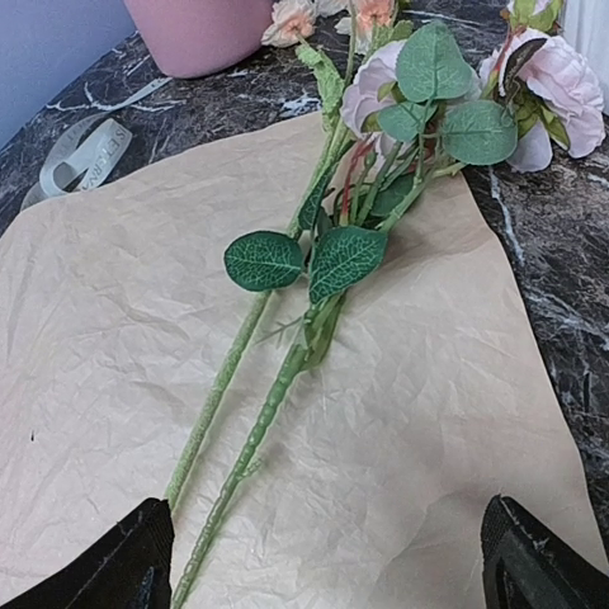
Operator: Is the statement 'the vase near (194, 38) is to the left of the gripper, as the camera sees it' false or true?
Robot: True.
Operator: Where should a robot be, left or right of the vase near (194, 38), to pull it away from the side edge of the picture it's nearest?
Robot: Right.
